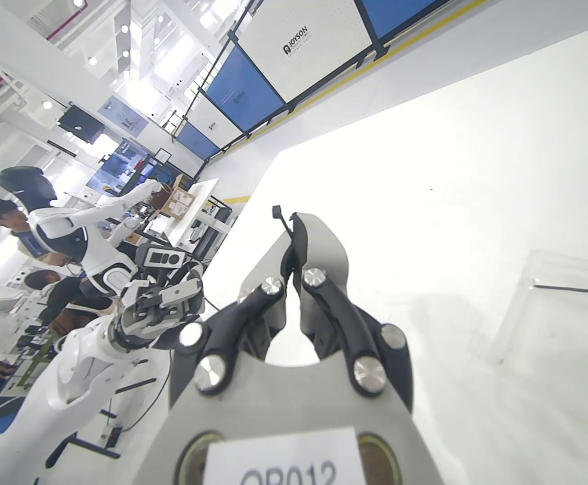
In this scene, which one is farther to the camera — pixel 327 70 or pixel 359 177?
pixel 327 70

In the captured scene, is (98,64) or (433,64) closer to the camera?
(433,64)

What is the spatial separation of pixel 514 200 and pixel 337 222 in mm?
216

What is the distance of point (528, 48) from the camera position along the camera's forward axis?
97.9 centimetres

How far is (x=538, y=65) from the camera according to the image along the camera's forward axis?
26.2 cm

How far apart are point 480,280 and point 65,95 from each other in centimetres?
590.8

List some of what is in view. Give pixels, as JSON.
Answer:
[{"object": "black zip tie", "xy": [278, 214]}, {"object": "clear plastic box", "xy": [550, 304]}]

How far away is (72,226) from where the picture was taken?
1.171m

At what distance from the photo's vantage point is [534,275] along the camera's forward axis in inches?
6.97

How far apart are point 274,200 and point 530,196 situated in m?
0.463

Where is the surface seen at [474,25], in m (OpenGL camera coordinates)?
(1.109, 1.295, -1.283)

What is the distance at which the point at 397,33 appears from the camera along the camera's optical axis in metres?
1.785

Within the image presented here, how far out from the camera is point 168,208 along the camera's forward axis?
1.560 m

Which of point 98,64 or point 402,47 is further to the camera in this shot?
point 98,64

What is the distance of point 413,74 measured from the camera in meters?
1.458

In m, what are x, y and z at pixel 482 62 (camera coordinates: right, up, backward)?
(1.010, 0.926, -1.120)

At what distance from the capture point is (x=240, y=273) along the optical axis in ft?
1.629

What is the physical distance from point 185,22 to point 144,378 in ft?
18.391
